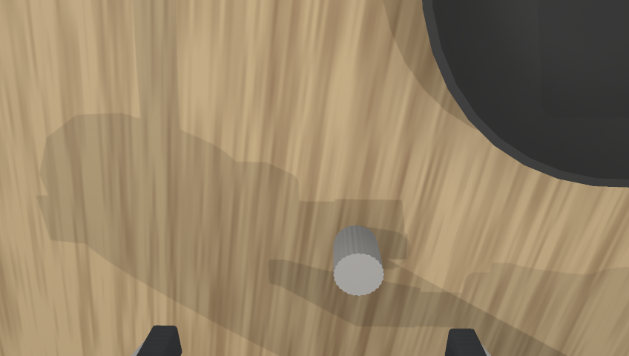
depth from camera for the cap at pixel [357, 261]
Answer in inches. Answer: 6.0 inches.
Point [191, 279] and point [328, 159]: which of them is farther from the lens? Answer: Point [191, 279].
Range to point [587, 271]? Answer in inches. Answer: 6.9 inches.
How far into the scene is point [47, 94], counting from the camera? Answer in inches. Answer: 6.2 inches.
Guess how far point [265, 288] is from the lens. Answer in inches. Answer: 7.4 inches.
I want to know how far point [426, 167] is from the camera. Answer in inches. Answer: 6.4 inches.
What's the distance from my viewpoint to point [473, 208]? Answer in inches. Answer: 6.6 inches.
